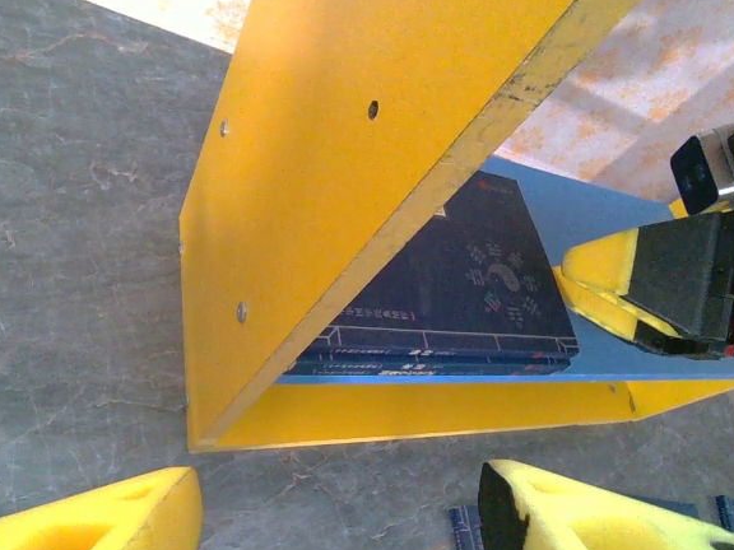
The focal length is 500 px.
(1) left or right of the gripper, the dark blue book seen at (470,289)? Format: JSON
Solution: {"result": "right"}
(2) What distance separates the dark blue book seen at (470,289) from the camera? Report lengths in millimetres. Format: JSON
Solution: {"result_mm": 281}
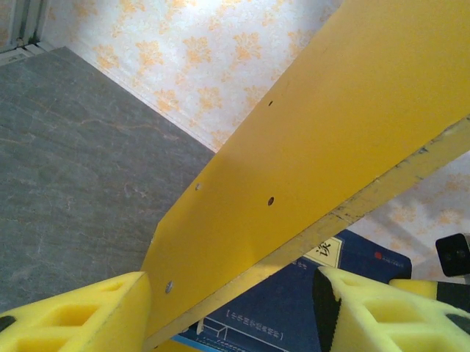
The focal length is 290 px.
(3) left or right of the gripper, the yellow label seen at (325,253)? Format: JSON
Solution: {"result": "right"}
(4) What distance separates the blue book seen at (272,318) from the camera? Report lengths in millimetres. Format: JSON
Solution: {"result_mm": 220}
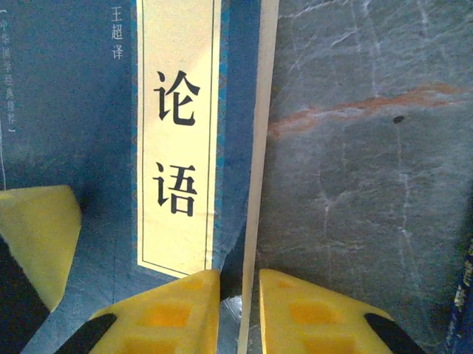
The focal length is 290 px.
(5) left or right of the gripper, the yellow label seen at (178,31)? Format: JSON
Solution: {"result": "left"}
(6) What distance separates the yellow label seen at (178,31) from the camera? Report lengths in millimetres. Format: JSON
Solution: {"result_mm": 88}
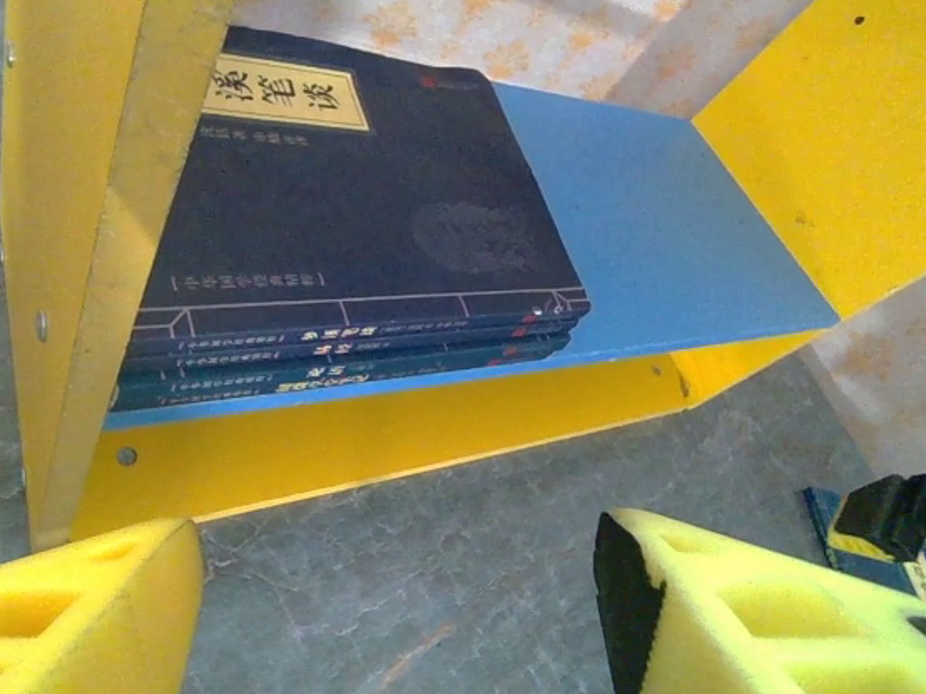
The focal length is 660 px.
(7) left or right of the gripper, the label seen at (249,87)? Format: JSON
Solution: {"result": "left"}
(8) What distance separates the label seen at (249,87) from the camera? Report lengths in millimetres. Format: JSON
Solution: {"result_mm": 242}
